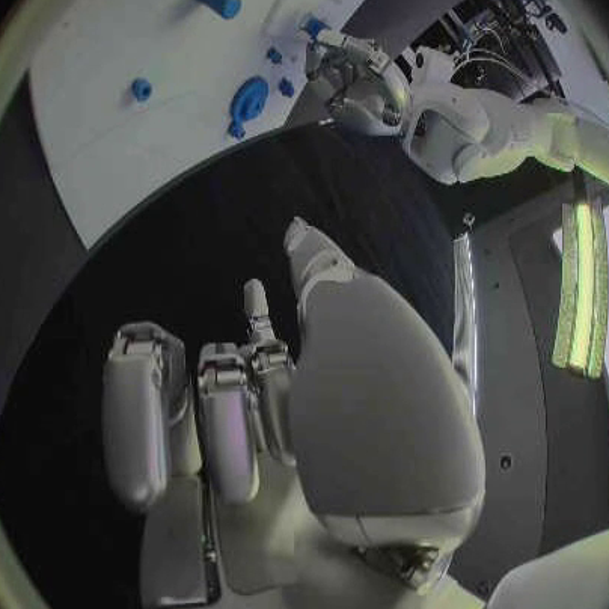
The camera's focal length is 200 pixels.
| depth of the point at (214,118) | 214 mm |
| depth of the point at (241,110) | 229 mm |
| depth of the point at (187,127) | 188 mm |
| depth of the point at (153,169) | 188 mm |
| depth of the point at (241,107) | 224 mm |
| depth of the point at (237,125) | 247 mm |
